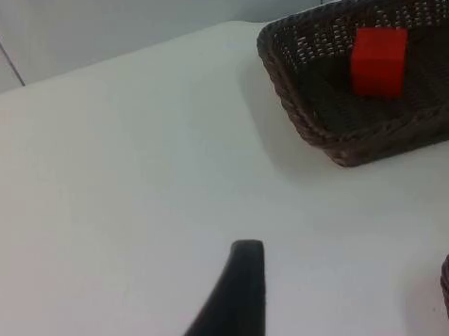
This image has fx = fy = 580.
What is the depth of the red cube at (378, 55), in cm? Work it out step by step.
Real span ≈ 6.7 cm
Endpoints: (377, 95), (380, 28)
Apparent span = √((380 − 377)² + (95 − 28)²) = 67 px
Depth = focal length × real span ÷ apparent span = 580 × 6.7 ÷ 67 = 58.0 cm
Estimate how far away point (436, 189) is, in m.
0.528
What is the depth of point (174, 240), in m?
0.530
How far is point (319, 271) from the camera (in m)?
0.489
